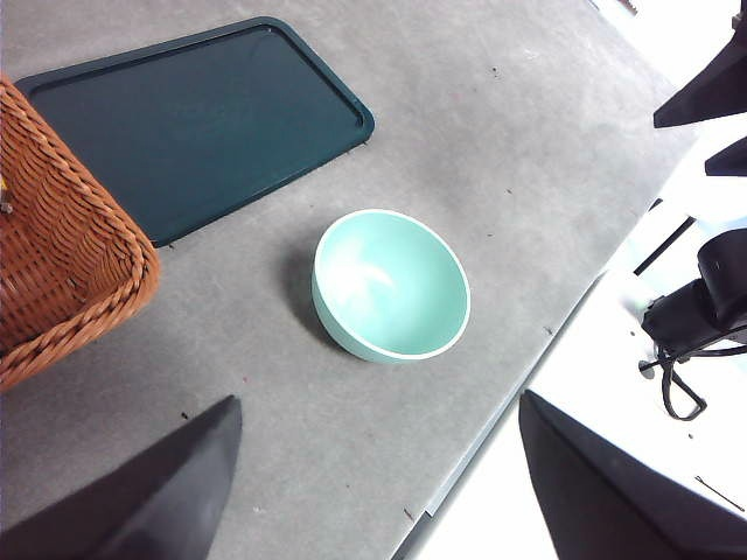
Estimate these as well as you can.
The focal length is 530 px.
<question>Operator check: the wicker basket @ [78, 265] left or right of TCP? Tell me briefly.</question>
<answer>Left.</answer>
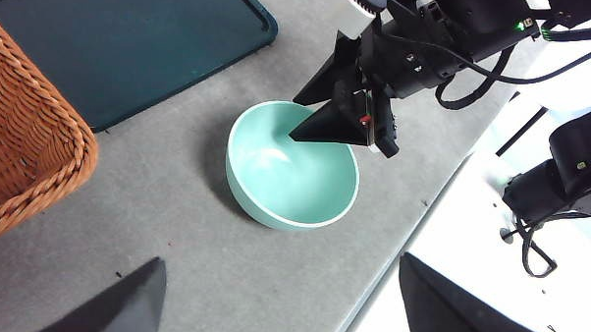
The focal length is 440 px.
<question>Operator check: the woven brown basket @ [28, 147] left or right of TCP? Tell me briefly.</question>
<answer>Left.</answer>
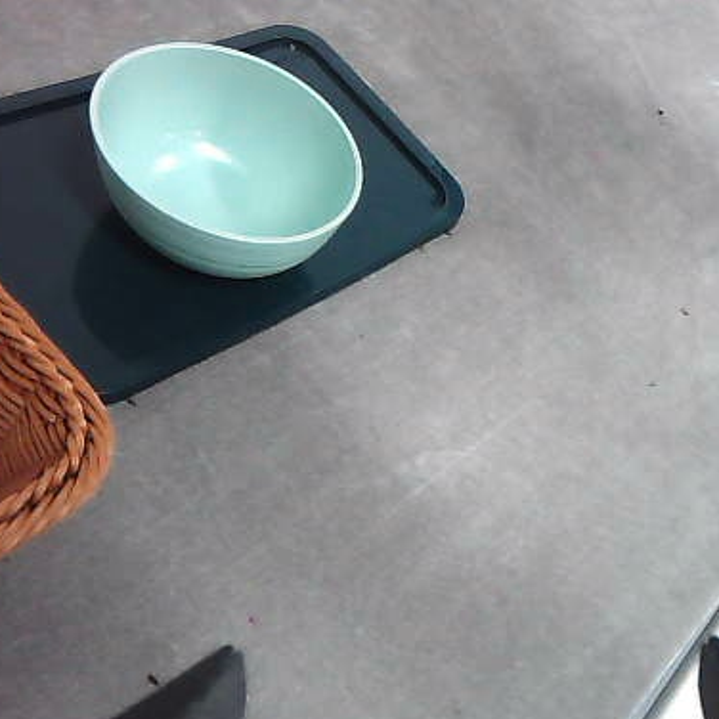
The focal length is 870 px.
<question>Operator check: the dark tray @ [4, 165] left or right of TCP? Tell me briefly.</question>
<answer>Left.</answer>
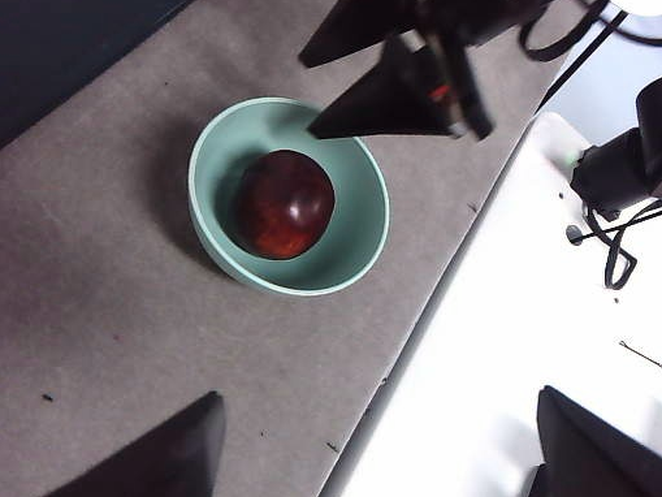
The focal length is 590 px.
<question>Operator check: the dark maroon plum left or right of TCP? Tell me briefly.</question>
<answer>Left.</answer>
